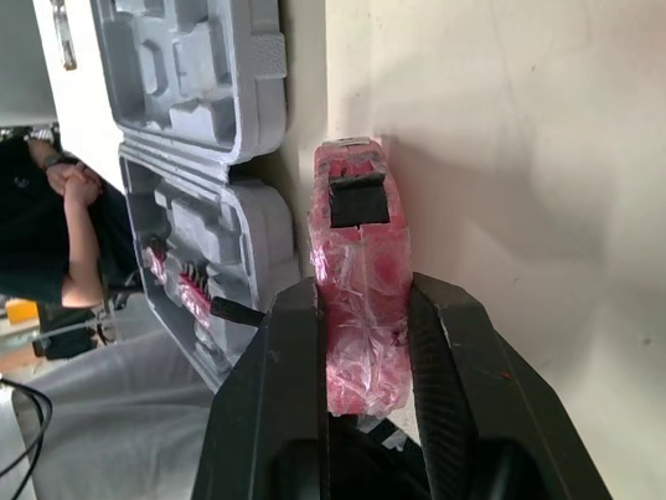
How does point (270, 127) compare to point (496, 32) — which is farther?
point (270, 127)

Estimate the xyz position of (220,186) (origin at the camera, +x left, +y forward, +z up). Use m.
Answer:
(0.041, 0.176, 0.023)

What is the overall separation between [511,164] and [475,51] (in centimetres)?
2.3

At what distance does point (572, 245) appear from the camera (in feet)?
0.29

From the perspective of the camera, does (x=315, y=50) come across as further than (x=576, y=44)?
Yes

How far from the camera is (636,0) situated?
0.233 feet

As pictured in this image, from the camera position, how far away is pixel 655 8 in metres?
0.07

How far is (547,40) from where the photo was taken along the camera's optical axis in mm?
83

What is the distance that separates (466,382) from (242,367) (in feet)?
0.10

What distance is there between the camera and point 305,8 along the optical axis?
137 millimetres

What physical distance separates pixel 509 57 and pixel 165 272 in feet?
0.84

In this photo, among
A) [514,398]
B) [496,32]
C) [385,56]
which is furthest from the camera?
[385,56]

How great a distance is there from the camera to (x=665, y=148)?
0.239 feet

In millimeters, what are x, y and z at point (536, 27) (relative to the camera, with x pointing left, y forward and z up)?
(-35, 84, 39)

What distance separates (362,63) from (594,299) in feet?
0.26

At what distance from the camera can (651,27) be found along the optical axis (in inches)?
2.77

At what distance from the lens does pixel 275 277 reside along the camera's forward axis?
0.18m

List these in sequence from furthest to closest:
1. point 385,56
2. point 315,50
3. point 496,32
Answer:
1. point 315,50
2. point 385,56
3. point 496,32

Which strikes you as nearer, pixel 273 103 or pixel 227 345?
pixel 273 103

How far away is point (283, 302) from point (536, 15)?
0.07 metres

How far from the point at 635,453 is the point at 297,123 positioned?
0.405 feet

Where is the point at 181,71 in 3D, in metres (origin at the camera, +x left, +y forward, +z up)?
(0.072, 0.227, 0.085)

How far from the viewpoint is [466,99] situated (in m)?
0.10
